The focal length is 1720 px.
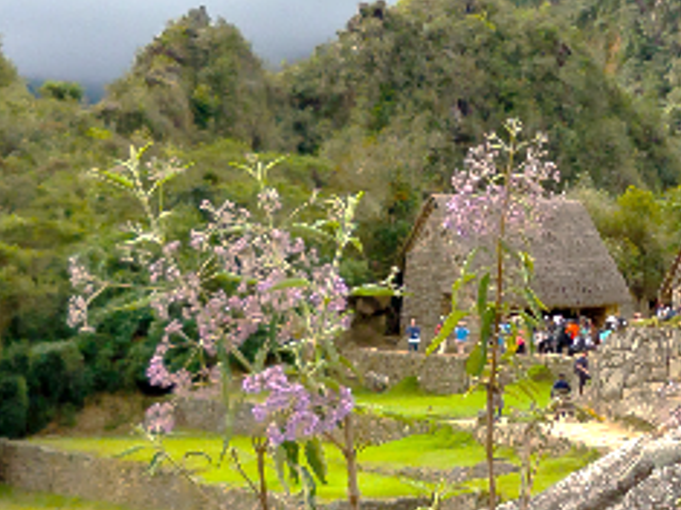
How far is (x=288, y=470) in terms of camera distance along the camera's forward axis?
302 cm

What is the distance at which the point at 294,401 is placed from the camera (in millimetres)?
2940

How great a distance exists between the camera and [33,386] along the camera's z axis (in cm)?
3629

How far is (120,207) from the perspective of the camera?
39.6 m

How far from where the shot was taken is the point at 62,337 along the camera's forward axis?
3641 cm

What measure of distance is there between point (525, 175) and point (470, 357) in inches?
20.5

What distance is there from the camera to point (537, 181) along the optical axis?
3.37m

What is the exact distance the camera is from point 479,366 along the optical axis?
348cm

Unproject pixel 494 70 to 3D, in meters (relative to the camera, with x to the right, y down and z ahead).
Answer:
(6.43, -7.60, 70.73)

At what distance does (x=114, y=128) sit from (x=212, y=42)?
900cm

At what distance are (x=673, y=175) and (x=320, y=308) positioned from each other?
246ft

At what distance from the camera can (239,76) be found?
67123 mm

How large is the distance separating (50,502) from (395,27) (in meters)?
42.6

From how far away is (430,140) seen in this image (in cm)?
6505

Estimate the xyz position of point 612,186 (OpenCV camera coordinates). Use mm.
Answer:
(11108, -2766, 68911)

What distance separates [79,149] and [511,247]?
49.8 m

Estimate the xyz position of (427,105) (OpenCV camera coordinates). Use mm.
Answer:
(3561, -5942, 68511)
